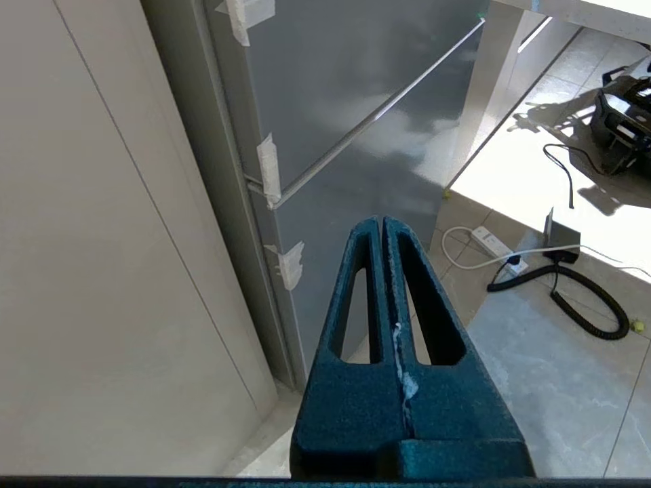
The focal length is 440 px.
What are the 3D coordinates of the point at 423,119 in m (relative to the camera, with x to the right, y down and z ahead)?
(0.173, -0.219, 0.784)

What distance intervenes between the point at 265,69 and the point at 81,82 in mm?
142

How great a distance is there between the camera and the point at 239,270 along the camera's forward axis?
26.24 inches

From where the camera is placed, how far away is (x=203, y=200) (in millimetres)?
524

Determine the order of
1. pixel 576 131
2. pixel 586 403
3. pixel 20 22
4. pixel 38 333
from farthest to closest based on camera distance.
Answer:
1. pixel 576 131
2. pixel 586 403
3. pixel 38 333
4. pixel 20 22

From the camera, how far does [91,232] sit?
407 mm

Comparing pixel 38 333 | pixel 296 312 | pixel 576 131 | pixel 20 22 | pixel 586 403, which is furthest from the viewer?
pixel 576 131

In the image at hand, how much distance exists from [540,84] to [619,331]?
1.25 meters

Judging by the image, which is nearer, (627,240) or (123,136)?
(123,136)

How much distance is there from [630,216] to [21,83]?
1717mm

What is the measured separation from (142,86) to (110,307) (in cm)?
22.6

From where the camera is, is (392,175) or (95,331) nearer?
(95,331)

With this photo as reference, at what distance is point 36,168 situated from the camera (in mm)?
340

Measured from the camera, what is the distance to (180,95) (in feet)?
1.42

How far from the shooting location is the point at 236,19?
13.49 inches

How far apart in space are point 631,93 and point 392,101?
4.506ft

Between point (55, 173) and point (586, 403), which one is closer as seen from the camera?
point (55, 173)

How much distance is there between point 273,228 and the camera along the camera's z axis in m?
0.54

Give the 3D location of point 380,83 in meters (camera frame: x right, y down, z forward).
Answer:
(0.073, -0.211, 0.586)

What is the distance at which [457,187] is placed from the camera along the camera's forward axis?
5.256 ft

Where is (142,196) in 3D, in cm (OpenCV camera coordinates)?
(-17.7, -4.6, 44.2)

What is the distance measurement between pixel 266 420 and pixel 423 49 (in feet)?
2.95

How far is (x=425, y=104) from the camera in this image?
75.4 centimetres
